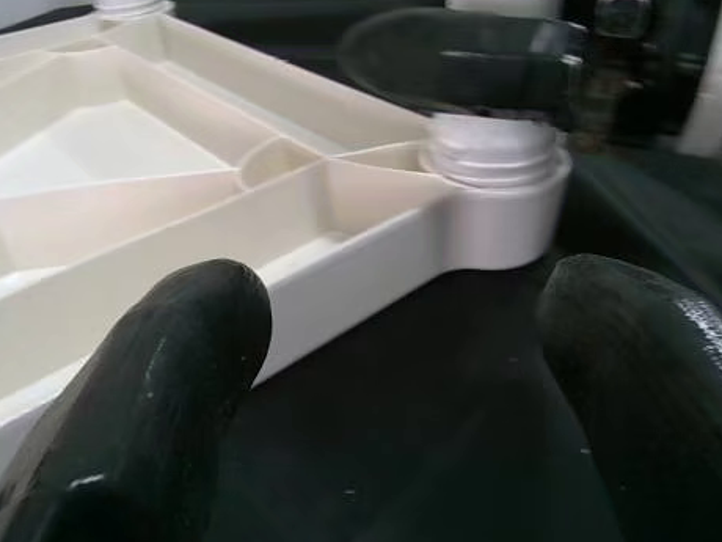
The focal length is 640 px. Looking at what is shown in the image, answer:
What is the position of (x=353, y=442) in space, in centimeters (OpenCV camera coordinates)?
(-0.2, 4.6, 17.2)

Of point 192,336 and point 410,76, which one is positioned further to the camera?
point 410,76

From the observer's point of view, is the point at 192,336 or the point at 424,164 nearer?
the point at 192,336

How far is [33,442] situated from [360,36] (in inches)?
6.26

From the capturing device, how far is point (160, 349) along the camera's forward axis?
69 mm

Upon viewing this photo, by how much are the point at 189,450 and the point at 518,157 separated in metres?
0.16

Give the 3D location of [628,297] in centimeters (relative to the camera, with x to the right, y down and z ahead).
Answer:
(3.3, 0.3, 7.9)

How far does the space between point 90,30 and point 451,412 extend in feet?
1.08

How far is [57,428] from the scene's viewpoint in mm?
60

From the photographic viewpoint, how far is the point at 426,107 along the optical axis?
19.0 centimetres

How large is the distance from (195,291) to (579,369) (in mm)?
53

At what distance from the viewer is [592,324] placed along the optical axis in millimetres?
85

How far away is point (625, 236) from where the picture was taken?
238 mm

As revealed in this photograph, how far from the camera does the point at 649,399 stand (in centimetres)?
7.1

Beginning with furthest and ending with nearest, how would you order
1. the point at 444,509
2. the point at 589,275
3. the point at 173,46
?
the point at 173,46, the point at 444,509, the point at 589,275

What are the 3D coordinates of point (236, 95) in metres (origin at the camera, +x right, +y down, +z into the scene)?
(-0.067, -0.095, 0.343)

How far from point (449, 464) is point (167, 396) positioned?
11.4cm

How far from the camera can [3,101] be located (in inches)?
12.30

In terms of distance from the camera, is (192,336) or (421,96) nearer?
(192,336)

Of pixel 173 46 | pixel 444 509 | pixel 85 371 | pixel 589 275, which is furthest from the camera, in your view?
pixel 173 46

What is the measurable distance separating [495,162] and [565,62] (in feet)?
0.14

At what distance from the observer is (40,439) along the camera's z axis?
2.42 inches

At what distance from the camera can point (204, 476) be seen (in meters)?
0.07
